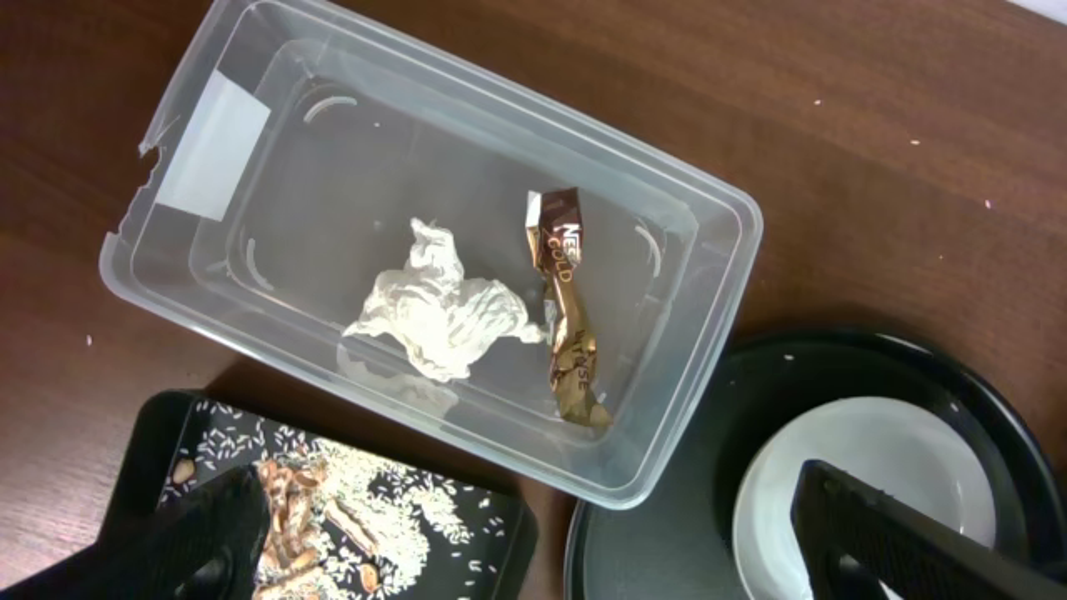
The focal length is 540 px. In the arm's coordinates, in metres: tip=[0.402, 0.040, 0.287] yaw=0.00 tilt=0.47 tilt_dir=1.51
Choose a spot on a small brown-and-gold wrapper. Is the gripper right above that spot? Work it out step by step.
Small brown-and-gold wrapper: at (554, 214)
Where the gripper would land: (519, 355)
Offset right in the picture ~ 0.021 m
Offset up in the picture ~ 0.093 m
Picture right, in the arm's axes = (cos(yaw), sin(yaw)) = (cos(0.00), sin(0.00)) = (1.000, 0.000)
Picture up, in the arm's axes = (-sin(yaw), cos(yaw)) = (0.000, 1.000)
Move = offset right * picture right + offset up * picture up = 0.021 * (1.000, 0.000) + 0.093 * (0.000, 1.000) = (0.021, 0.093) m
Goal = tip + move = (0.402, 0.040) + (0.021, 0.093) = (0.423, 0.133) m
Distance to move = sqrt(0.021**2 + 0.093**2) = 0.095 m
Lined up (within 0.02 m)? 0.095 >= 0.02, so no
